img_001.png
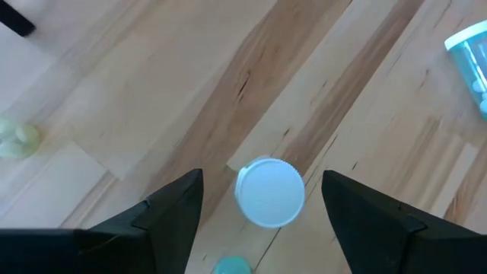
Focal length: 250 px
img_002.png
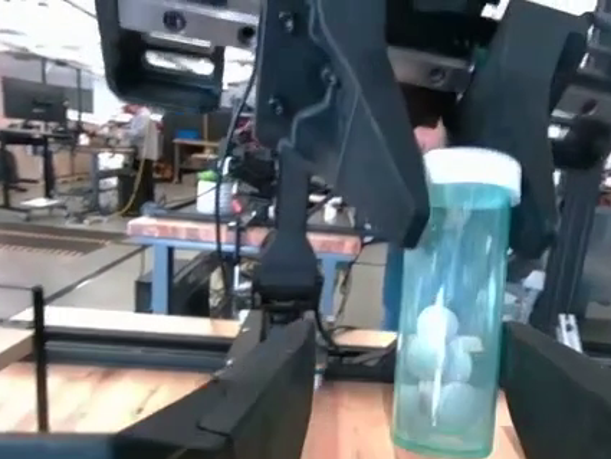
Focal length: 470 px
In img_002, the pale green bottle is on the right.
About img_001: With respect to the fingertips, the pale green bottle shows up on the left side of the frame.
